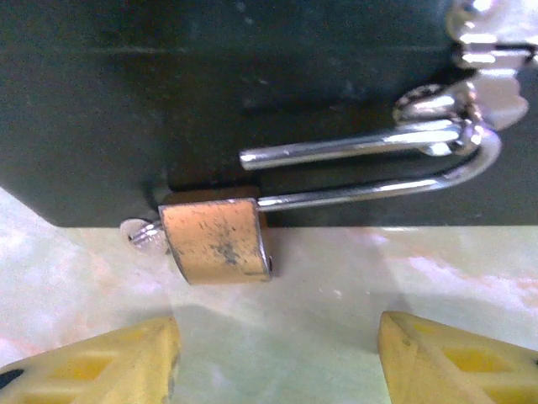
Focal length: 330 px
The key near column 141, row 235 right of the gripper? No.
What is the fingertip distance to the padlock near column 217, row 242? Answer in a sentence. Right now, the padlock near column 217, row 242 is 3.1 centimetres from the gripper tips.
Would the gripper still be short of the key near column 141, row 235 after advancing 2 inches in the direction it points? No.
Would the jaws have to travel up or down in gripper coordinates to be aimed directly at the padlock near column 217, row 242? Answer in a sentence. To aim directly at the padlock near column 217, row 242, the end effector must shift, in its own frame, up.
